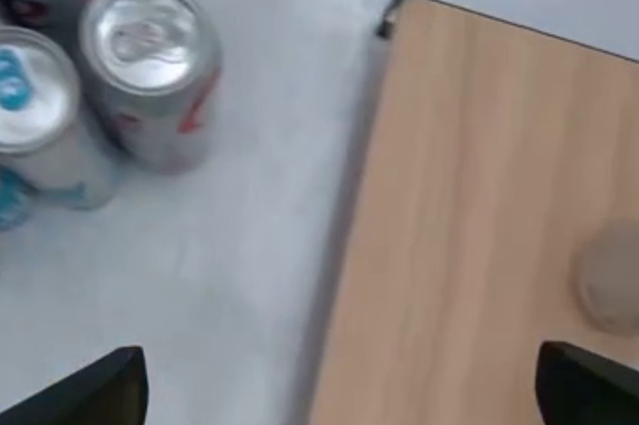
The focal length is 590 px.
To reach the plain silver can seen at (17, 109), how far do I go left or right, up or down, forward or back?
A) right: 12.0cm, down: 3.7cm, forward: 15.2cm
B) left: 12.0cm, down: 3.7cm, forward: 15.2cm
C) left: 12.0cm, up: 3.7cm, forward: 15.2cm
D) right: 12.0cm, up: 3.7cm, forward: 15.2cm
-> C) left: 12.0cm, up: 3.7cm, forward: 15.2cm
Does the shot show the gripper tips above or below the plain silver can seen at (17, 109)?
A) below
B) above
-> A) below
